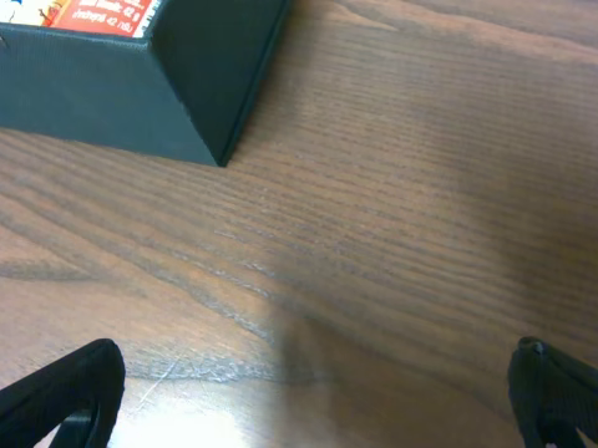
Prompt: The surface at (593,284) to the surface at (322,74), how far? Tell me briefly.
Response: About 158 mm apart.

Prompt: what depth is the surface at (479,181) at
Tell me briefly.
Response: About 179 mm.

Prompt: is the camera less than 100 mm away from the surface at (386,79)
(Y/N)
Response: N

Prompt: What's the camera's distance to the surface at (243,111)? Tell me briefly.
Response: About 205 mm.

Prompt: Which sits further from the lens, the surface at (505,253) or the surface at (322,74)? Tell me briefly.
Response: The more distant is the surface at (322,74).

